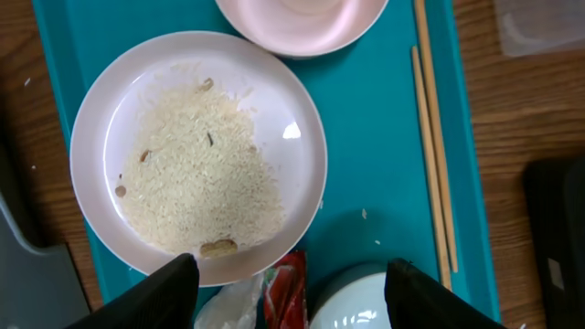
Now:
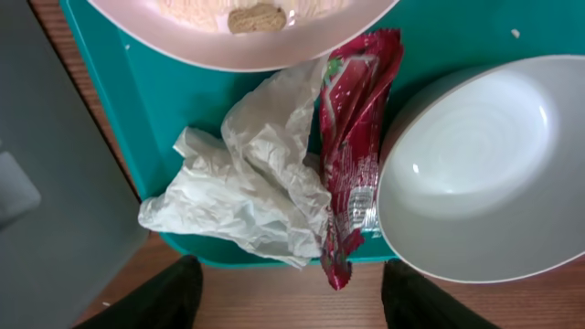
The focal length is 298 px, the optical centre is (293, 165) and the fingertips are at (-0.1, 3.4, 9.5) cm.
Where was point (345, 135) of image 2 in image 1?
[281, 323]
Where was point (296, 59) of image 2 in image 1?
[243, 276]
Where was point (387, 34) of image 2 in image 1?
[297, 254]
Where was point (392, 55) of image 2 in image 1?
[301, 267]
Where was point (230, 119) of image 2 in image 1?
[200, 319]
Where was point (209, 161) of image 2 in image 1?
out of view
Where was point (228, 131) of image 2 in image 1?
[199, 328]
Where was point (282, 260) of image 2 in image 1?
out of view
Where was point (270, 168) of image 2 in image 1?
out of view
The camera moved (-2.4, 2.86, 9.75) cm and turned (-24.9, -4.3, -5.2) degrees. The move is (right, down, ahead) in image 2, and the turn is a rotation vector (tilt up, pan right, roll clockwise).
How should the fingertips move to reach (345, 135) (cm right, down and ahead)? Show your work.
Match in image 1: (281, 323)
Lens distortion: small
With the camera's turn undone = (281, 323) rotated by (24.9, 4.3, 5.2) degrees = (297, 180)
Disparity in x = 297 - 345 = -48 px
Pixels from centre = 297 - 293 = 4 px
Depth = (focal length · move right - pixels from centre · move ahead) / disparity = (298 · (-2.4) - 4 · 9.75) / (-48) = (-715.2 - 39) / (-48) = -754.2 / (-48) = 15.7 cm
Right of the camera = (x - centre x) · depth / focal length = (345 - 293) · 15.7 / 298 = 2.7 cm
Down from the camera = (y - centre y) · depth / focal length = (135 - 165) · 15.7 / 298 = -1.6 cm
From the fingertips = (right, down, depth) - fingertips = (2.7, -1.6, 15.7) - (-0.1, 3.4, 9.5) = (2.8, -5.0, 6.2) cm
Between the fingers? no
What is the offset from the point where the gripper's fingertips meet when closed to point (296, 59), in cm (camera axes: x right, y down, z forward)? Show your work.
Match in image 1: (243, 276)
Lens distortion: small
With the camera's turn undone = (243, 276) rotated by (24.9, 4.3, 5.2) degrees = (265, 138)
Disparity in y = 138 - 59 = 79 px
Pixels from centre = 138 - 165 = -27 px
Depth = (focal length · move down - pixels from centre · move ahead) / disparity = (298 · 2.86 - (-27) · 9.75) / 79 = (852.28 - (-263.25)) / 79 = 1115.53 / 79 = 14.1 cm
Right of the camera = (x - centre x) · depth / focal length = (296 - 293) · 14.1 / 298 = 0.1 cm
Down from the camera = (y - centre y) · depth / focal length = (59 - 165) · 14.1 / 298 = -5.0 cm
From the fingertips = (right, down, depth) - fingertips = (0.1, -5.0, 14.1) - (-0.1, 3.4, 9.5) = (0.2, -8.4, 4.6) cm
Between the fingers? no
